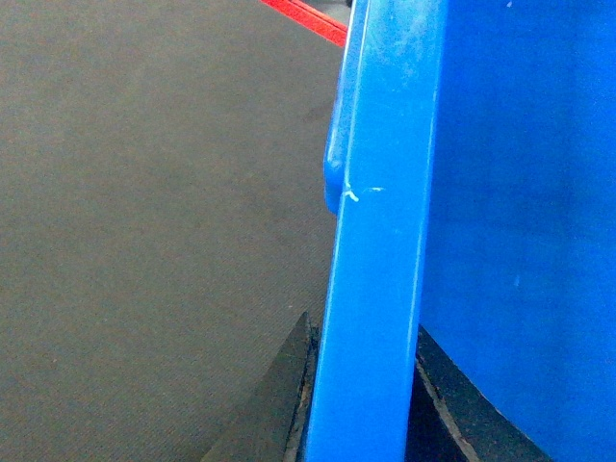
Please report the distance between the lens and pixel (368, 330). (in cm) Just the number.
6.6
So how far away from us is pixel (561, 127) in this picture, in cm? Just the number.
22.7
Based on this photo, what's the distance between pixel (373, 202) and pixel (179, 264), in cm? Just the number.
31.0
